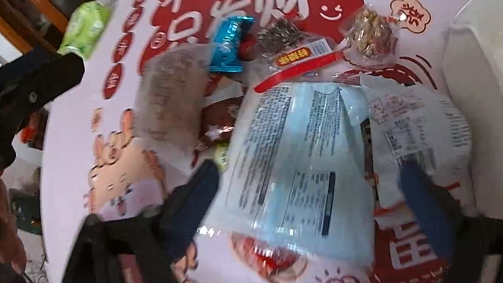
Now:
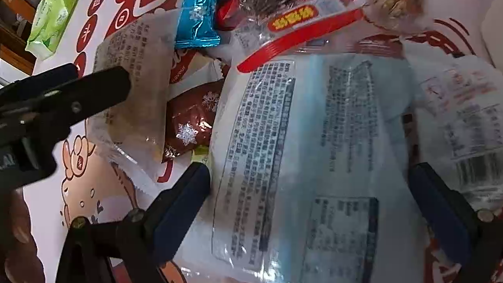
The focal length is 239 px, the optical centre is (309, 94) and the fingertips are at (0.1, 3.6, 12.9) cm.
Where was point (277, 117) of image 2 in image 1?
[277, 121]
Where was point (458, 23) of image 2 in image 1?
[423, 59]
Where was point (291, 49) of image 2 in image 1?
[290, 78]
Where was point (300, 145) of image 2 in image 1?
[291, 139]
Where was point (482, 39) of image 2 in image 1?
[441, 71]
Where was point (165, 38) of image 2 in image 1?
[201, 63]
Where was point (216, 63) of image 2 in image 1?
[238, 85]
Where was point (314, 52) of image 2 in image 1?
[305, 81]
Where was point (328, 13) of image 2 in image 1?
[318, 54]
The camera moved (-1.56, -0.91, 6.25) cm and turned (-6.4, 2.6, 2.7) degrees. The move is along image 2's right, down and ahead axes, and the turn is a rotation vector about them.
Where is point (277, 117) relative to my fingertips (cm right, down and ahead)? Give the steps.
Match in image 1: (277, 121)
Lens distortion: small
Without the rotation = (277, 121) rotated by (6.4, -2.6, -2.7) degrees = (267, 96)
Shift in y = 96 − 117 = -21 px
Pixels from centre = 96 − 94 = 2 px
Depth = (focal length × move down − pixels from centre × move ahead) / shift = (239 × (-0.91) − 2 × 6.25) / (-21) = (-217.49 − 12.5) / (-21) = -229.99 / (-21) = 11.0 cm
Right of the camera = (x − centre x) × depth / focal length = (277 − 309) × 11.0 / 239 = -1.5 cm
Down from the camera = (y − centre y) × depth / focal length = (117 − 94) × 11.0 / 239 = 1.1 cm
Offset = (right, down, depth) − fingertips = (-1.5, 1.1, 11.0) − (0.1, 3.6, 12.9) = (-1.6, -2.5, -1.9) cm
If I closed now, would that point be between the fingertips? no
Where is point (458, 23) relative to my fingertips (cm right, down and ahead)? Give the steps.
Match in image 1: (423, 59)
Lens distortion: too large to triangulate
Depth by eye ≈ 15.8 cm
Right of the camera ≈ 11.9 cm
Down from the camera ≈ -5.7 cm
Offset = (right, down, depth) − fingertips = (11.9, -5.7, 15.8) − (0.1, 3.6, 12.9) = (11.8, -9.3, 2.9) cm
If I closed now, would that point be between the fingertips? no
